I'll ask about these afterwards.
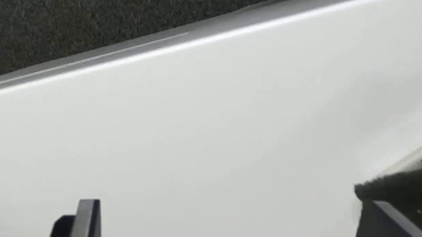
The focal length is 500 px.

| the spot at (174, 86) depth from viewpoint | 42.5 cm. |
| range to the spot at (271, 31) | 39.7 cm. |
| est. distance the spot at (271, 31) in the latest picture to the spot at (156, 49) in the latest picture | 9.4 cm. |
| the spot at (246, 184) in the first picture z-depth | 43.6 cm. |
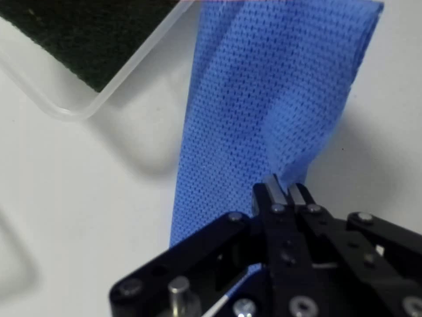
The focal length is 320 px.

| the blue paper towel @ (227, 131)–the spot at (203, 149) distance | 2.2 cm. |
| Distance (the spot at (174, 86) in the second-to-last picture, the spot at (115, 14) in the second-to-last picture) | 95.5 cm. |
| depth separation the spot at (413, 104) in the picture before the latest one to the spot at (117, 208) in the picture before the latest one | 8.0 cm. |
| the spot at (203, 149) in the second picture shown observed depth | 20.4 cm. |
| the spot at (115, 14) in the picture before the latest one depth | 132.1 cm. |
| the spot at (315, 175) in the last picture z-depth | 24.3 cm. |
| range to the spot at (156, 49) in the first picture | 42.3 cm. |
